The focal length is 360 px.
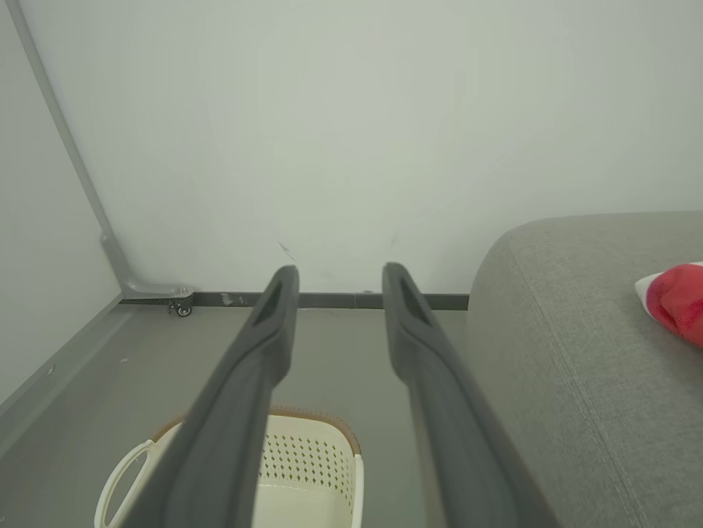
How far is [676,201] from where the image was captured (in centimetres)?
74.2

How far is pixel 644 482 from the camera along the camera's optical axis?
0.228 m

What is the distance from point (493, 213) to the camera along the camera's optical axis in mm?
810

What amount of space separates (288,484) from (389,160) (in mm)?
646

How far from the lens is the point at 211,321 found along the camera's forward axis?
3.206ft

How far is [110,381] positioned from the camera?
0.794m

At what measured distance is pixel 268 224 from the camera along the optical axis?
893 mm

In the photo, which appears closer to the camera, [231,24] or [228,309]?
[231,24]

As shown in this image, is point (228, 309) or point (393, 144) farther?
point (228, 309)

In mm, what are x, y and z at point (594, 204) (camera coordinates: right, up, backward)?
(488, 117, -768)

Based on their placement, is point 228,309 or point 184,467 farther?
point 228,309

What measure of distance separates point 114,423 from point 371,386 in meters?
0.553

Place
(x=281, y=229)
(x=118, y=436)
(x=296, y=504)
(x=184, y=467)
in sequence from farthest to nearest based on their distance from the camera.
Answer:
1. (x=281, y=229)
2. (x=118, y=436)
3. (x=296, y=504)
4. (x=184, y=467)

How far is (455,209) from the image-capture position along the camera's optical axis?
81.5 centimetres

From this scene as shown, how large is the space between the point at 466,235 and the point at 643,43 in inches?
16.62

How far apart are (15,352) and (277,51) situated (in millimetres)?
821

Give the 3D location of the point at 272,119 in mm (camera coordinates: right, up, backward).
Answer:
(-167, 302, -766)

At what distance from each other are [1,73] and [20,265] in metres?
0.404

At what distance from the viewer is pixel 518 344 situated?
397 millimetres

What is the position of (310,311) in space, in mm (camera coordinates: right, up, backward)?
(-113, -131, -994)

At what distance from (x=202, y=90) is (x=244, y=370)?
0.833 meters

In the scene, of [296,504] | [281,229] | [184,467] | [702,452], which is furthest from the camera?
[281,229]

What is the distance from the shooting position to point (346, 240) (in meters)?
0.889
